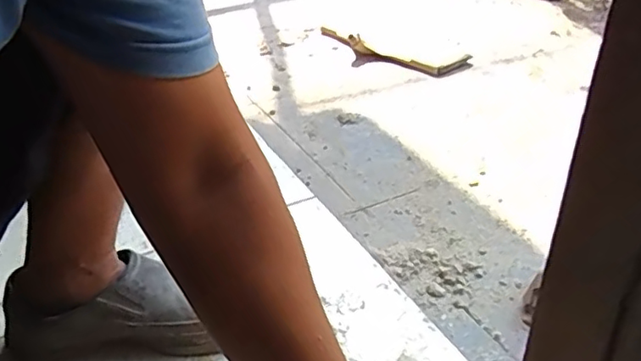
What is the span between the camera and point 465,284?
700mm

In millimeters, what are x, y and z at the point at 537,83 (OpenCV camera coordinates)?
(465, -208, 1236)

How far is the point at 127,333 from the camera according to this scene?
1.799ft

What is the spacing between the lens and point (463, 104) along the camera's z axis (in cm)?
115.9

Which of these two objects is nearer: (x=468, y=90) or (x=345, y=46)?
(x=468, y=90)

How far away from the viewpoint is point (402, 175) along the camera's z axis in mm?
919

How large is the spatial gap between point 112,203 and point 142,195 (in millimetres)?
152

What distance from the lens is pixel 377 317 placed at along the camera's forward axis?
601 mm

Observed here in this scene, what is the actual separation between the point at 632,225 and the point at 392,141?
0.798m

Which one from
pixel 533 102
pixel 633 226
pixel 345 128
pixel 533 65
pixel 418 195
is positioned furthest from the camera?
pixel 533 65

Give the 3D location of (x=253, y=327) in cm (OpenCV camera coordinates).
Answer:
(-4.2, 9.4, 36.7)

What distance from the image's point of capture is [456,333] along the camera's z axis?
64.2 cm

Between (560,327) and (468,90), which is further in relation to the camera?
(468,90)

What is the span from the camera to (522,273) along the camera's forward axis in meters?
0.711

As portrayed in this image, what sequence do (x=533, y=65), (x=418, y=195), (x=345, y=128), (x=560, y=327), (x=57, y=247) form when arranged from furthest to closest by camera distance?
1. (x=533, y=65)
2. (x=345, y=128)
3. (x=418, y=195)
4. (x=57, y=247)
5. (x=560, y=327)

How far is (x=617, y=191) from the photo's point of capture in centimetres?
20.8

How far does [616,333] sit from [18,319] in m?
0.526

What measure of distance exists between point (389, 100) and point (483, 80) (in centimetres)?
25.3

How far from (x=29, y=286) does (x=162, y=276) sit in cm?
12.1

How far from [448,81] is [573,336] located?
104.2 cm

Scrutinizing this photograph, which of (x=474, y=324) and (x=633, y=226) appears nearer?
(x=633, y=226)

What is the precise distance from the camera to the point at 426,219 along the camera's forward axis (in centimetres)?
81.2

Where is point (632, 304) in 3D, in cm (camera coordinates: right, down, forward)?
(11.7, 4.6, 21.6)
